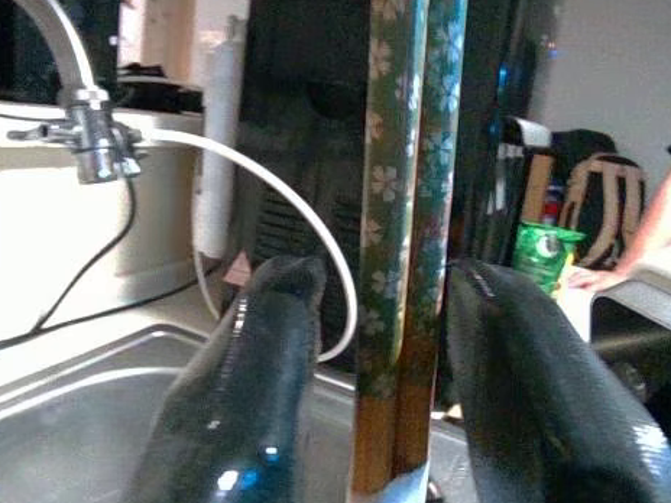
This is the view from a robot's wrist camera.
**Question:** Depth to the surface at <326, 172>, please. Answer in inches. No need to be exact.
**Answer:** 24 inches

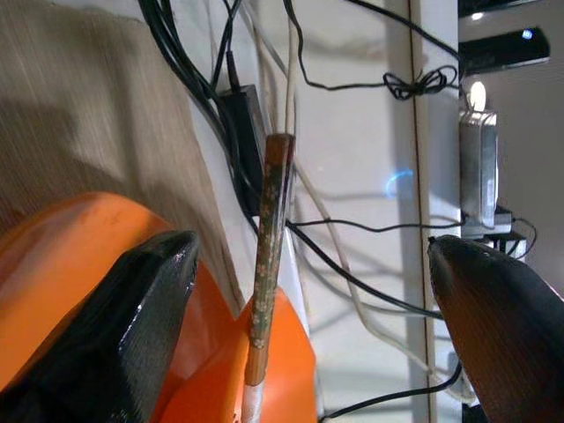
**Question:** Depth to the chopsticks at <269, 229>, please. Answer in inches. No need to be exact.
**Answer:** 5 inches

